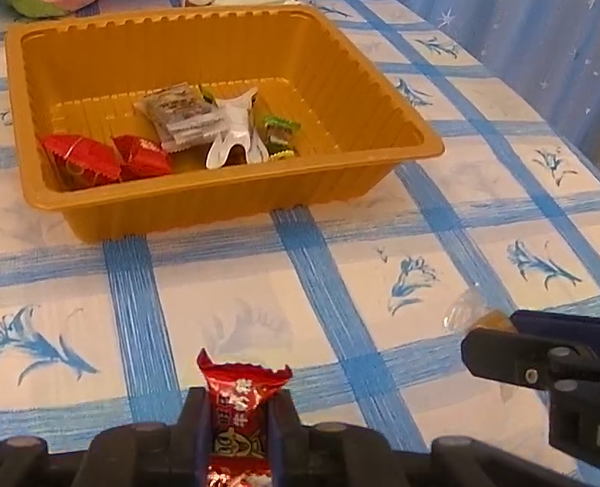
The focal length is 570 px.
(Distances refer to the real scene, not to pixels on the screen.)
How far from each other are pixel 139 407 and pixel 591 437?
211 mm

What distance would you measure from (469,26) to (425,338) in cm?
73.4

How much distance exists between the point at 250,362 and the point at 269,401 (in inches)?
6.39

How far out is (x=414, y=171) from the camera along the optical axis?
45.9 centimetres

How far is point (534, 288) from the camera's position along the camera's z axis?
1.274 ft

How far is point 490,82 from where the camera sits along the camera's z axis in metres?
0.61

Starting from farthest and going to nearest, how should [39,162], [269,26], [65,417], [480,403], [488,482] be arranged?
[269,26] > [480,403] > [39,162] > [65,417] > [488,482]

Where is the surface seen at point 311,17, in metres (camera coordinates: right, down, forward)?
(0.013, -0.200, 0.477)

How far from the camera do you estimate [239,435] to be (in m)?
0.14

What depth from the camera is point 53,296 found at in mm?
302

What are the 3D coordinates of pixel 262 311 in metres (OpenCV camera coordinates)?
(-0.021, 0.039, 0.329)

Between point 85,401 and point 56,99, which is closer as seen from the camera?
point 85,401

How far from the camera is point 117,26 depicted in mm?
411

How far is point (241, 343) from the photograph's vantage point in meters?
0.31

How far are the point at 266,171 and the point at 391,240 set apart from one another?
0.384 ft

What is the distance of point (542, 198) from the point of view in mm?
473

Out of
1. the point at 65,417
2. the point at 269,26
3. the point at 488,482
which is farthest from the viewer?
the point at 269,26

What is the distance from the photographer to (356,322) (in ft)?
1.10

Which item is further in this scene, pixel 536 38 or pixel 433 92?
pixel 536 38

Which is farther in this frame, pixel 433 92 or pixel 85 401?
pixel 433 92

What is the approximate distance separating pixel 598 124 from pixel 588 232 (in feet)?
2.68

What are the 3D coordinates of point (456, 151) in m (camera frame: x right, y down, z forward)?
(0.140, -0.082, 0.494)

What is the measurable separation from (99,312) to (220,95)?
24.1 cm
